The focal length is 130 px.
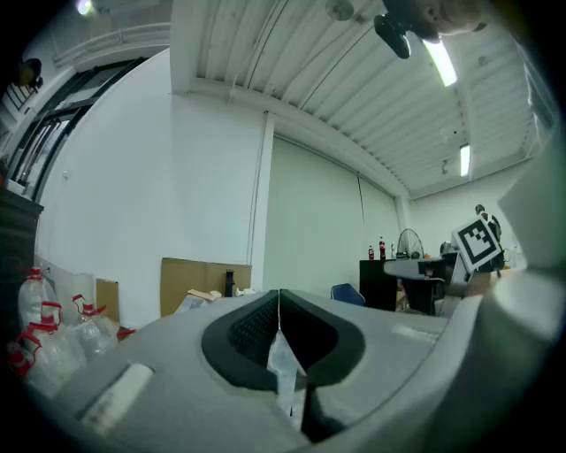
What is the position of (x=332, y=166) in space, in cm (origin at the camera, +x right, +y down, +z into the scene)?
(79.2, -91.4, 192.4)

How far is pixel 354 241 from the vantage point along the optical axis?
1807mm

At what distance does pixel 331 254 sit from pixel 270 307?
161.4cm

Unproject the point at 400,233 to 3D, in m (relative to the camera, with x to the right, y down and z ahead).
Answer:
(3.000, 0.207, 2.724)

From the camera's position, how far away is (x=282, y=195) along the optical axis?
141.4cm

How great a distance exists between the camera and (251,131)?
3.963ft

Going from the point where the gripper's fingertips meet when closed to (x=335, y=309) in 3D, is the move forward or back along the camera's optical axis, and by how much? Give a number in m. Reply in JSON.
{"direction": "back", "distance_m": 0.038}

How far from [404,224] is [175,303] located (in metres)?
4.317

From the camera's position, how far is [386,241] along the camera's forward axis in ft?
7.584

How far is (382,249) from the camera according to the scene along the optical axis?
1.225 meters

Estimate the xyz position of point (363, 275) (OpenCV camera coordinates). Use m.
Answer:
(0.855, 0.532, 1.227)

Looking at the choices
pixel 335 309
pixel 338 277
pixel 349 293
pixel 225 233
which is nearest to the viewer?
pixel 335 309

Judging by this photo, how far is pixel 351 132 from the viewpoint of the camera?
1.743 metres

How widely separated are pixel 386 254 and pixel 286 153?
2619 millimetres

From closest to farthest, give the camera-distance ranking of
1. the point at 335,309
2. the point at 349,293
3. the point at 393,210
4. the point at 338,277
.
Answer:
1. the point at 335,309
2. the point at 349,293
3. the point at 338,277
4. the point at 393,210

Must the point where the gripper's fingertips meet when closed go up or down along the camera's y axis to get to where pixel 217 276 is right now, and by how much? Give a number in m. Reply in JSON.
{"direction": "down", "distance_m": 0.288}

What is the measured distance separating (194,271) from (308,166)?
5.571 ft

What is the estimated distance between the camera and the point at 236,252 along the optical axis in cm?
92.8

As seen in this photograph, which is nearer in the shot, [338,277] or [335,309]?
[335,309]

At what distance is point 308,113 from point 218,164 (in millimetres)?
1464

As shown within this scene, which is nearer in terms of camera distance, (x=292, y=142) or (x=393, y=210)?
(x=292, y=142)

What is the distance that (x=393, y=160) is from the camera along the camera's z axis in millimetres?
2172

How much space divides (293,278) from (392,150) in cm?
287.8

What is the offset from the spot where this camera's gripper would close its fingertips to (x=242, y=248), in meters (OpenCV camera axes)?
(-0.293, 0.118, 0.844)

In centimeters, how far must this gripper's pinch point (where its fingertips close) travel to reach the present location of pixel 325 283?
156.0

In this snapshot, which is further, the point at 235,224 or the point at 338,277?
the point at 338,277

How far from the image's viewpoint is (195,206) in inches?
33.88
